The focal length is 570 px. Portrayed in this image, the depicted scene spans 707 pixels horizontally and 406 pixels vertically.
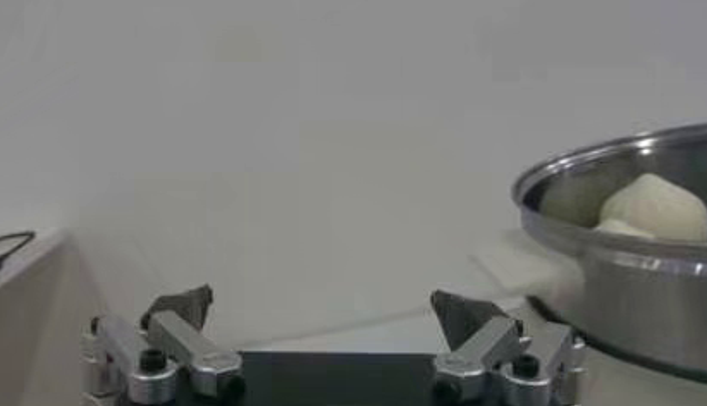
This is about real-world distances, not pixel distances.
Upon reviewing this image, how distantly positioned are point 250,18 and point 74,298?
1.359ft

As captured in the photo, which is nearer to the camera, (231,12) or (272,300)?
(231,12)

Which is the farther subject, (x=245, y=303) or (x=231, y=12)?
(x=245, y=303)

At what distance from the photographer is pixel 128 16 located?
0.635m

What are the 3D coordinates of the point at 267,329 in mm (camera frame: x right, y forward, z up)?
(-110, 719, -158)

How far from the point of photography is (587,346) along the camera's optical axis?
35.3cm

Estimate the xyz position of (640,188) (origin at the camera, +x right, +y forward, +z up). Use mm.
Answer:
(230, 479, 13)

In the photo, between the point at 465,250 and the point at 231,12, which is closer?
the point at 231,12

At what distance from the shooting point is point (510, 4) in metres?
0.667

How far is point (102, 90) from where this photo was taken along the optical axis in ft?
2.130

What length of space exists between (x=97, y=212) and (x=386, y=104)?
14.90 inches

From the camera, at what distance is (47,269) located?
0.689 meters

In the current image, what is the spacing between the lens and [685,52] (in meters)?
0.700

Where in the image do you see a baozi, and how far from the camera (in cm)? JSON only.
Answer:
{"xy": [656, 207], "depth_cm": 46.6}

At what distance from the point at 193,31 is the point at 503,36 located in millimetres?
364

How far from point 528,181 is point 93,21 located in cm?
51.6

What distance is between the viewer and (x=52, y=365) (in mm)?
714

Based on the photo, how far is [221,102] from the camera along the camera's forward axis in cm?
66.2
